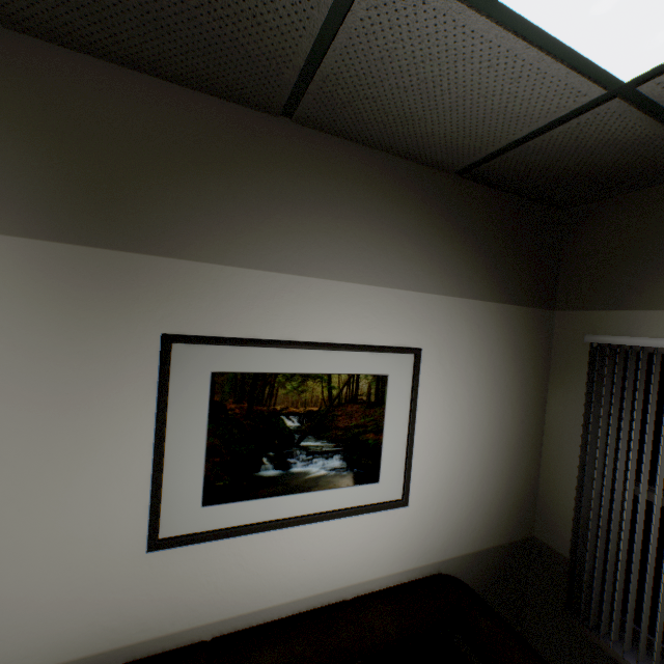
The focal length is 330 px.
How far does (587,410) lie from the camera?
2.04m

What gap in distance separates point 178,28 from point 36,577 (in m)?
1.99

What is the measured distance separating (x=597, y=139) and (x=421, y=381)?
1.37m

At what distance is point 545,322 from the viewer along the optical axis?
2.29 metres

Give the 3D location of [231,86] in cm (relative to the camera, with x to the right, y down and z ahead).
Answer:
(-40, -97, 131)

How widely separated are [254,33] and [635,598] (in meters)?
3.13

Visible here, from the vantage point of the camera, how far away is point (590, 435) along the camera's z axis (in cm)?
200

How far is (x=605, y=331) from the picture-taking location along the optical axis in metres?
2.04

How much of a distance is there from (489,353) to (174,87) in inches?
82.9

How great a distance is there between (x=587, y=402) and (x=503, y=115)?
1717 millimetres

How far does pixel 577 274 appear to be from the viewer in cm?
220

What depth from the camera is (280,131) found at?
1.50m

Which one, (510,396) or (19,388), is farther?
(510,396)

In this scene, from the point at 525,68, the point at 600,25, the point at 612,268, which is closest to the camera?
the point at 600,25

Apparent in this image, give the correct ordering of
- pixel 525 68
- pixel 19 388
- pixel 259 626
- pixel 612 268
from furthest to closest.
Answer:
1. pixel 612 268
2. pixel 259 626
3. pixel 19 388
4. pixel 525 68

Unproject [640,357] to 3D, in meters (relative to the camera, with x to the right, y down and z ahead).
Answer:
(1.63, 0.13, 1.76)

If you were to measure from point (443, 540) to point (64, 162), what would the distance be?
263cm

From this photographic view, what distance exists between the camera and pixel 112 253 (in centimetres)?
127

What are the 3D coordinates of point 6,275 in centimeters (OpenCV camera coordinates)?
(-113, -20, 115)

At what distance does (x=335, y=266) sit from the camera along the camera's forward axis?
1.64m

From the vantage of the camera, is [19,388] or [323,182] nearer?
[19,388]

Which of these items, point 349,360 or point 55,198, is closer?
point 55,198

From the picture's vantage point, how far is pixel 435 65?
3.70 feet
